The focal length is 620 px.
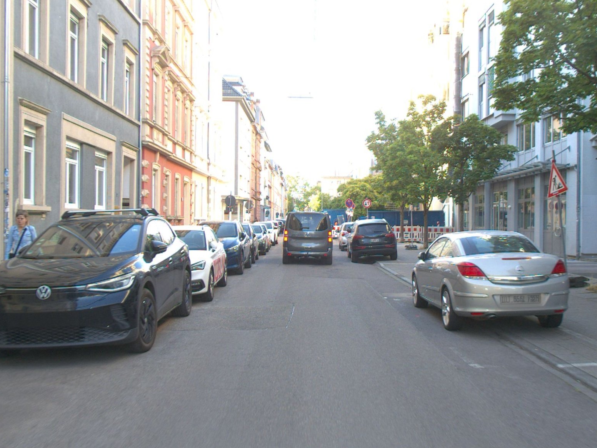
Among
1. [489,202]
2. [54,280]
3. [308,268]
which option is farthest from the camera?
[489,202]

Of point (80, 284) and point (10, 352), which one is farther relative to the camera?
point (10, 352)

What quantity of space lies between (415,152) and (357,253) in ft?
47.4

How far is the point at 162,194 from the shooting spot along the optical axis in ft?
88.2

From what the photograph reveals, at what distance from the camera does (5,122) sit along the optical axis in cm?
1286

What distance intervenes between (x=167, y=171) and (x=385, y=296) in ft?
54.1

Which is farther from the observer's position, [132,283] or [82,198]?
[82,198]

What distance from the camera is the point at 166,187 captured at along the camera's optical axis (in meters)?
29.3

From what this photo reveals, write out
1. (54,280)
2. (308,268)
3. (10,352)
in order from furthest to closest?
(308,268) → (10,352) → (54,280)

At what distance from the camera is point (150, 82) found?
81.1 ft

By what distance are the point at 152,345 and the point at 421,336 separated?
3557mm

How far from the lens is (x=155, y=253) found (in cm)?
818

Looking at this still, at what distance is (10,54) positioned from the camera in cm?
1347

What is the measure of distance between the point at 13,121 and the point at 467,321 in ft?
32.9

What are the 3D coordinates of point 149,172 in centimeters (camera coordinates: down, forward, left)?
(-192, 2458, 585)

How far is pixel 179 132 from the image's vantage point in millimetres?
31751

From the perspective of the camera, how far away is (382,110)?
41.3 meters

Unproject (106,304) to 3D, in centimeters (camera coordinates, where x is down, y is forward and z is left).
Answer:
(83, 684, 208)

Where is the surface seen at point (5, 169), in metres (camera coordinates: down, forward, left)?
(-1.06, 12.84, 5.93)

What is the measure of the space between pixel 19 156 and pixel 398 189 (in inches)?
951

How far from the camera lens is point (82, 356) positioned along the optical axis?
24.0ft

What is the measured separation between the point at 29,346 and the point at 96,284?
0.88 m

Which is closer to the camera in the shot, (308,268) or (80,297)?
(80,297)
